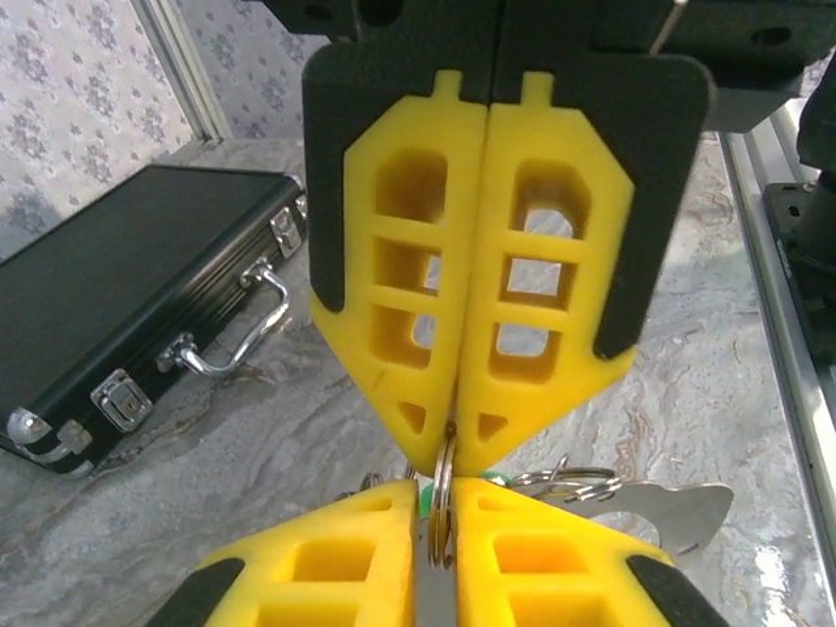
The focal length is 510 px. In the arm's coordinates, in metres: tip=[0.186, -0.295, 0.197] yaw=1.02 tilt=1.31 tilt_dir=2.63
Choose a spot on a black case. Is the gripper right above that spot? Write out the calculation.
Black case: at (144, 268)
Going straight down, the gripper lands at: (431, 507)
Offset right in the picture ≈ -0.240 m
Offset up in the picture ≈ 0.270 m
Picture right, in the arm's axes = (cos(yaw), sin(yaw)) = (cos(1.02), sin(1.02)) = (0.523, 0.852)
Picture up, in the arm's axes = (-sin(yaw), cos(yaw)) = (-0.852, 0.523)
Move = offset right × picture right + offset up × picture up = -0.240 × (0.523, 0.852) + 0.270 × (-0.852, 0.523) = (-0.356, -0.063) m
New position = tip + move = (0.186, -0.295) + (-0.356, -0.063) = (-0.170, -0.358) m
Distance to move = √((-0.356)² + (-0.063)²) = 0.362 m
Lined up (within 0.02 m)? 0.362 ≥ 0.02, so no
